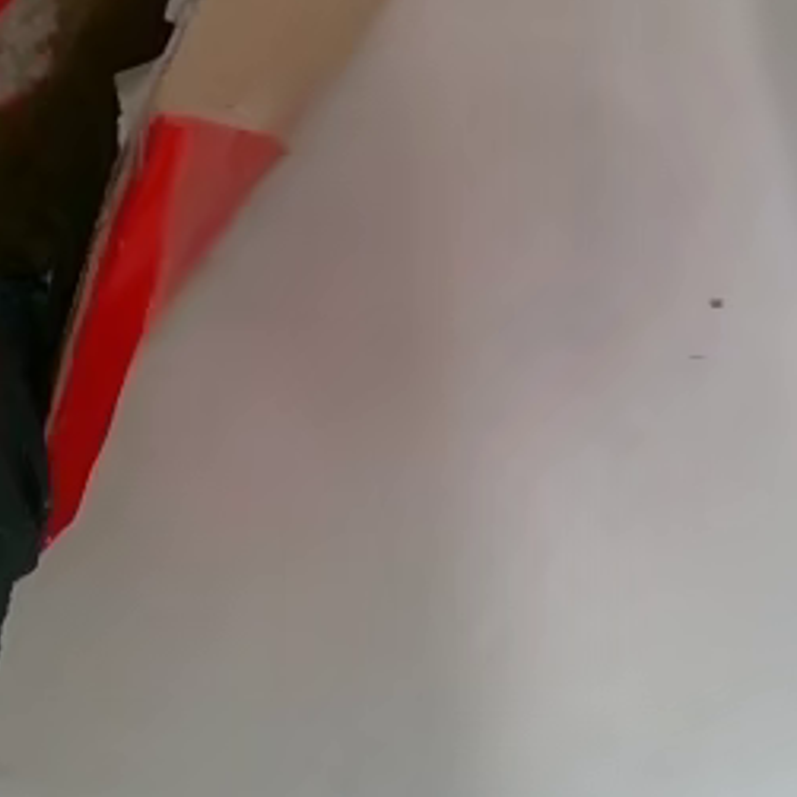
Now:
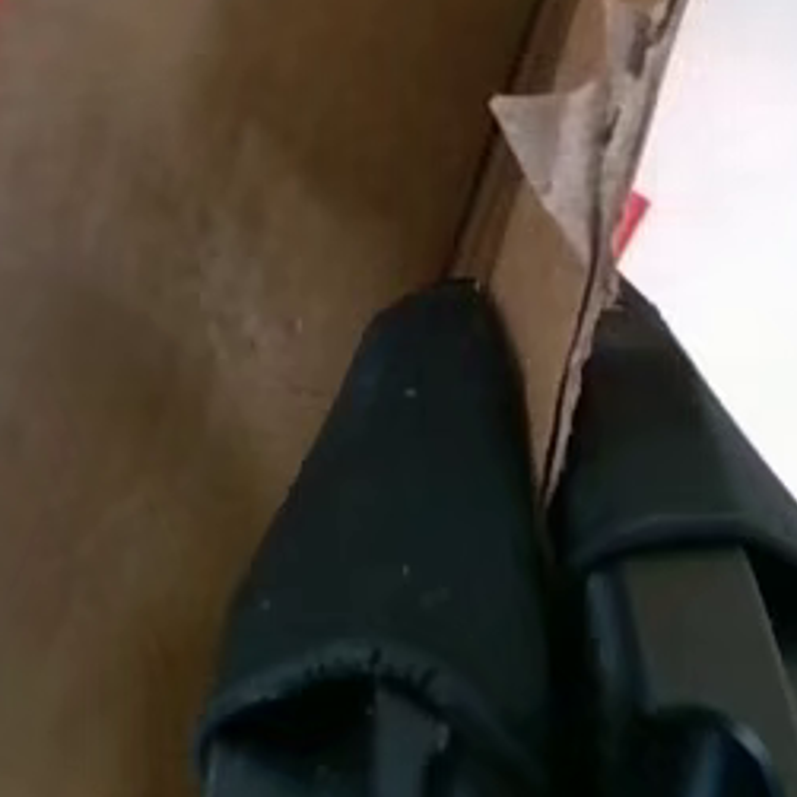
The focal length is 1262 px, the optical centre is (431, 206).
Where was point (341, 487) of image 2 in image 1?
on the gripper
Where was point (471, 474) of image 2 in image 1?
on the gripper
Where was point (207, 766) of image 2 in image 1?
on the gripper
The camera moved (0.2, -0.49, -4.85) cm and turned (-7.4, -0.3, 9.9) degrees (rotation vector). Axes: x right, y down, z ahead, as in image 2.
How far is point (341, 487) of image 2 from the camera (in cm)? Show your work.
Same point in image 1: it moves with the camera, so can't triangulate
Depth by eye ≈ 6.4 cm
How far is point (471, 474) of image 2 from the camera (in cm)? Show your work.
Same point in image 1: it moves with the camera, so can't triangulate
Depth by eye ≈ 6.5 cm
